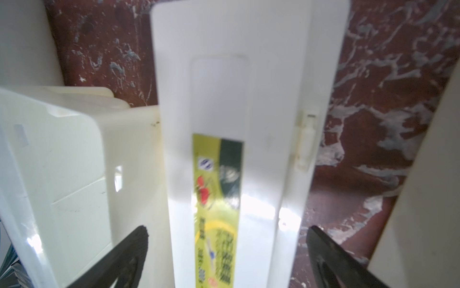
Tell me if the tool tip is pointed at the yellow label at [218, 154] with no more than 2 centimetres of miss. No
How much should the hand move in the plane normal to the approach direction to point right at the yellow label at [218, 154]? 0.5 centimetres left; 4.2 centimetres up
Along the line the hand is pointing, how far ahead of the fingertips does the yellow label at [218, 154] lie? 1.5 centimetres
